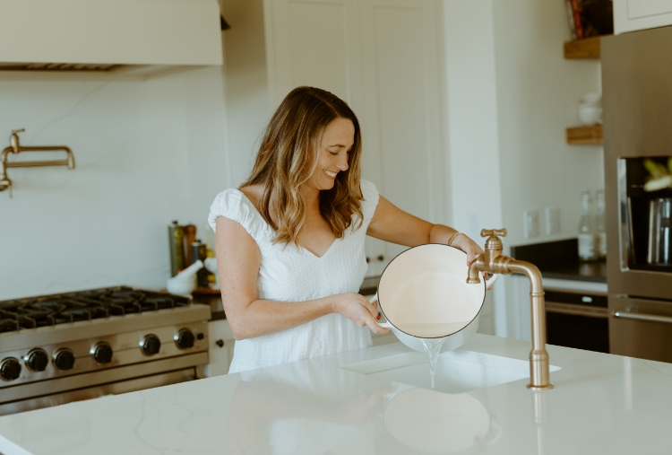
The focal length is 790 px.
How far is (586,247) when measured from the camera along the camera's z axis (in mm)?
3482

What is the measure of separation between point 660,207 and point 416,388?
171cm

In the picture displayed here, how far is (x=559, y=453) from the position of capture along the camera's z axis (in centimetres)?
114

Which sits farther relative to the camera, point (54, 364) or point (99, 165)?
point (99, 165)

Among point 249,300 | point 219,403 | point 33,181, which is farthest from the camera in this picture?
point 33,181

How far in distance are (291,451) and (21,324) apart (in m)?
1.57

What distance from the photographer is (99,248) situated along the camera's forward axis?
123 inches

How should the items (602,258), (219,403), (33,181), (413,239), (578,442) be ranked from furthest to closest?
(602,258) → (33,181) → (413,239) → (219,403) → (578,442)

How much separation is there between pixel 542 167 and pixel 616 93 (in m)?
0.65

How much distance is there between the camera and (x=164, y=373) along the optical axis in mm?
2670

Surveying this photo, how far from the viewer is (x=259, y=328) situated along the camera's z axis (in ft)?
6.23

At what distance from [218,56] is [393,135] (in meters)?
0.94

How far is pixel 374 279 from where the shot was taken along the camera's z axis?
332 cm

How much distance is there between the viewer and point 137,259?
10.6 ft

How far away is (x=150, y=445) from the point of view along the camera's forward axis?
126 cm

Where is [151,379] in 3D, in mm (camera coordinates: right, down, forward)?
(-617, 507, 2646)

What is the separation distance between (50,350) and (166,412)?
114 centimetres

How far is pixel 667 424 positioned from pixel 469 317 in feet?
1.91

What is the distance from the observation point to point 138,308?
8.67ft

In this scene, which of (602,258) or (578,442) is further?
(602,258)

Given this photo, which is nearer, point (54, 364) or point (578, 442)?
point (578, 442)

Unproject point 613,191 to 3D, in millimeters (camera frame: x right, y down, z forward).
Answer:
(1027, -133, 2928)

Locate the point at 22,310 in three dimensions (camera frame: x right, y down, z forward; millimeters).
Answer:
(-1058, 282, 2670)
